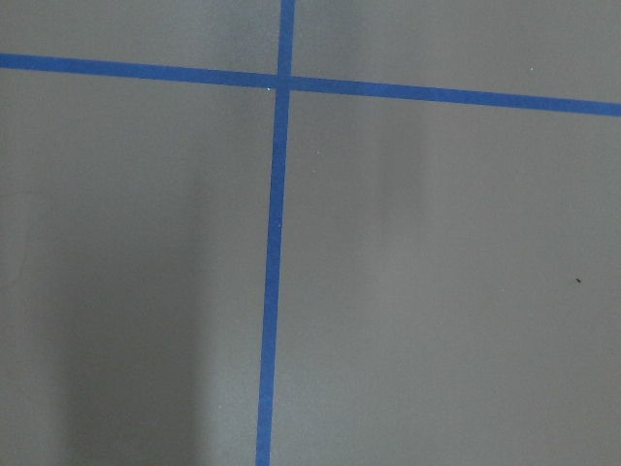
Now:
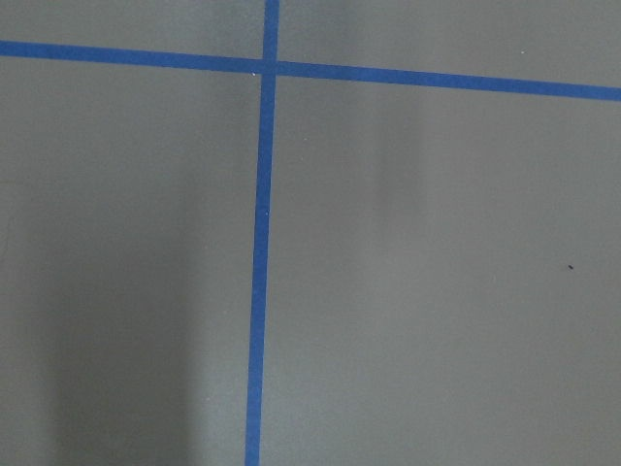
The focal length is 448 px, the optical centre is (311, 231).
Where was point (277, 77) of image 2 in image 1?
[292, 92]
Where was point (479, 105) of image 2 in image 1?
[488, 120]
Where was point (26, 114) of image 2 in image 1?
[47, 126]
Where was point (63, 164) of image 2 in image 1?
[82, 175]
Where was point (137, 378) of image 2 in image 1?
[150, 385]
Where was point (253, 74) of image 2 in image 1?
[268, 89]
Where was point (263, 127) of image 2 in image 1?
[277, 140]
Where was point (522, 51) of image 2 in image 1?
[530, 68]
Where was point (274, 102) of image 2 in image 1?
[287, 116]
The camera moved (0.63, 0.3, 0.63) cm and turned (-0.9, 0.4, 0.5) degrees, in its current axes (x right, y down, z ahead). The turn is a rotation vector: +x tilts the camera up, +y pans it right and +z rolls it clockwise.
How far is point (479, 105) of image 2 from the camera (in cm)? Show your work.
Same point in image 1: (488, 120)
Lens distortion: small
With the camera's turn undone = (488, 120) rotated by (0.9, -0.4, -0.5) degrees = (484, 111)
Disparity in y = 111 - 105 = 6 px, too small to triangulate
Estimated depth ~ 32.8 cm
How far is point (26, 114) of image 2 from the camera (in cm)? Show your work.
Same point in image 1: (47, 126)
Lens distortion: small
With the camera's turn undone = (47, 126) rotated by (0.9, -0.4, -0.5) degrees = (41, 120)
Disparity in x = 41 - 26 = 15 px
Pixels from centre = 41 - 311 = -270 px
Depth = (focal length * move right - pixels from centre * move ahead) / disparity = (448 * 0.63 - (-270) * 0.63) / 15 = (282.24 - (-170.1)) / 15 = 452.34 / 15 = 30.2 cm
